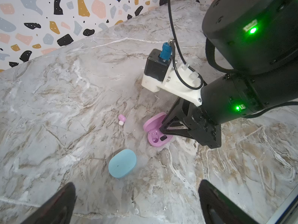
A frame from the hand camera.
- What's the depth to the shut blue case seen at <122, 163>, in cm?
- 23.6 cm
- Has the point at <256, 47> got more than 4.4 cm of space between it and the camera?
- yep
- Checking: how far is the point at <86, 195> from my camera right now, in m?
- 0.227 m
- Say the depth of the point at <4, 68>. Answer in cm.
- 40.5 cm
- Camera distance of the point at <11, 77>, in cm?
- 37.7 cm
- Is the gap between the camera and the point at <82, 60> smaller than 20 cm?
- nope
